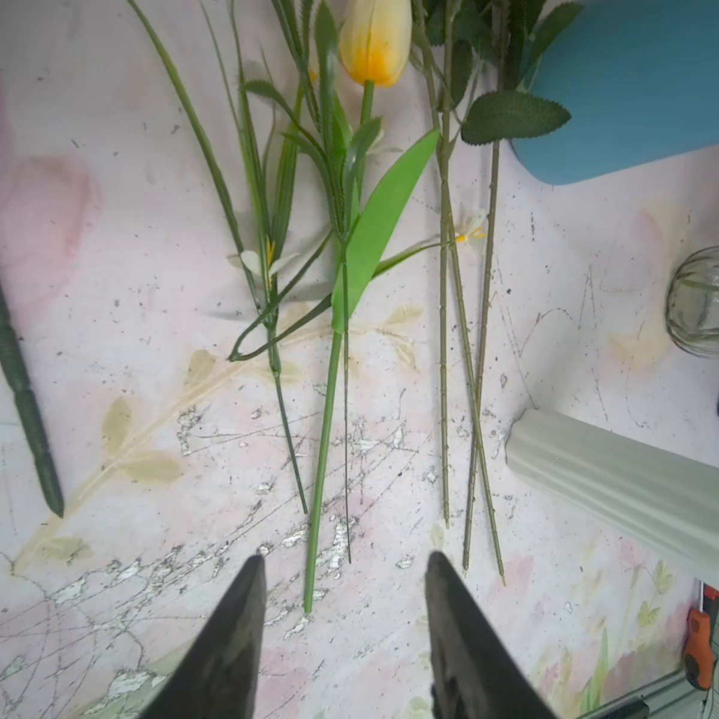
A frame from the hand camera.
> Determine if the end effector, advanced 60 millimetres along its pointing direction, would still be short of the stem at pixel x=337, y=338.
yes
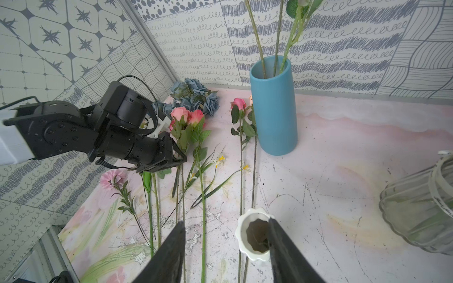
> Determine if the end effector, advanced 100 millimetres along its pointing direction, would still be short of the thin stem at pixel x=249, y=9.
yes
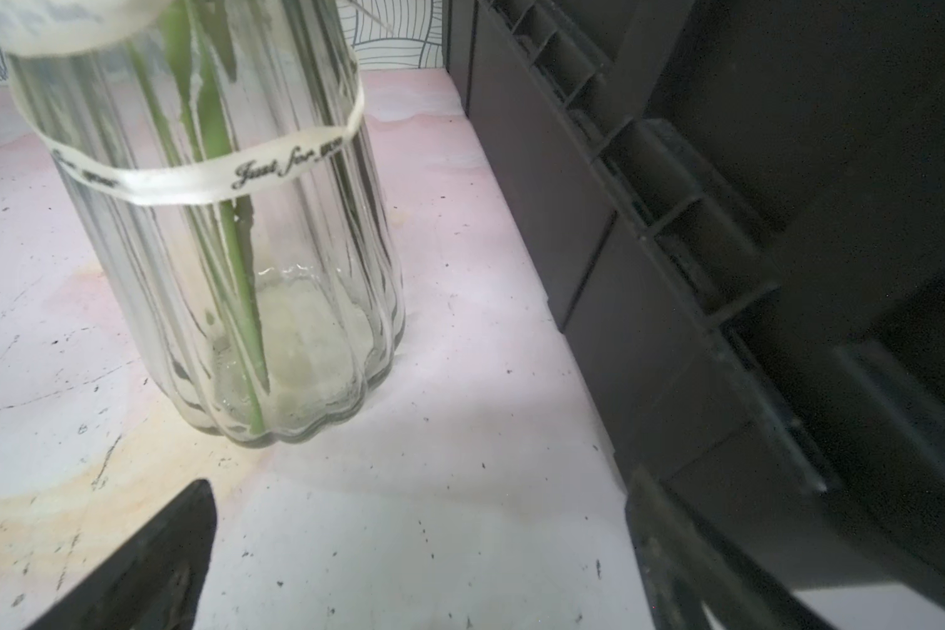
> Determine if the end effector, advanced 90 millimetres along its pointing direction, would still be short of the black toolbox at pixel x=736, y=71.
no
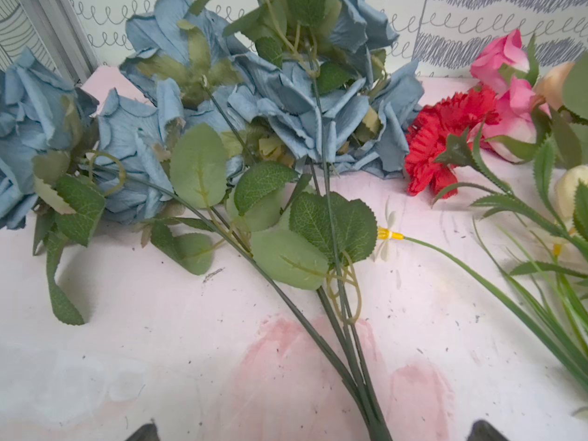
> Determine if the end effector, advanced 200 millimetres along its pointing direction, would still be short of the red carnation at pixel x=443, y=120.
no
